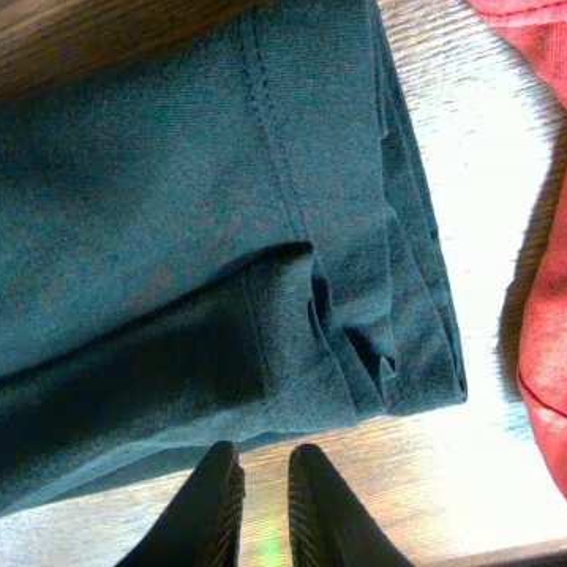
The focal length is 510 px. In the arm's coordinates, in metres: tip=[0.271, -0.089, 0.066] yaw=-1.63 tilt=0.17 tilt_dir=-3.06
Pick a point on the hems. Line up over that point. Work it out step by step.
Hems: at (272, 117)
Going straight down, the gripper lands at: (260, 288)
Offset right in the picture ~ 0.003 m
Offset up in the picture ~ 0.048 m
Picture right, in the arm's axes = (cos(yaw), sin(yaw)) = (cos(-1.63), sin(-1.63)) = (-0.059, -0.998)
Picture up, in the arm's axes = (-sin(yaw), cos(yaw)) = (0.998, -0.059)
Move = offset right * picture right + offset up * picture up = 0.003 * (-0.059, -0.998) + 0.048 * (0.998, -0.059) = (0.048, -0.006) m
Goal = tip + move = (0.271, -0.089) + (0.048, -0.006) = (0.319, -0.095) m
Length of the move = sqrt(0.048**2 + (-0.006)**2) = 0.048 m
Lined up already (within 0.02 m)? 0.048 >= 0.02, so no
